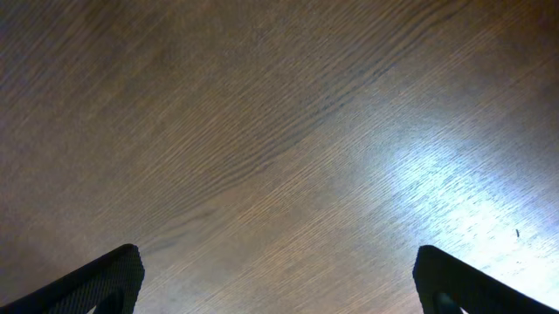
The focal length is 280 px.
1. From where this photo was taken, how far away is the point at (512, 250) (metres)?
~0.292 metres
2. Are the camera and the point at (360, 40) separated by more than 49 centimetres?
No
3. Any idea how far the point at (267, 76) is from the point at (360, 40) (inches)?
~3.1 inches
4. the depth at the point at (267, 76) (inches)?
~9.2 inches
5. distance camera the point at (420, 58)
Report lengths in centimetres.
~23.0 centimetres
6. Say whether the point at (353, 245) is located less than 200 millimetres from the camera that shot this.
No
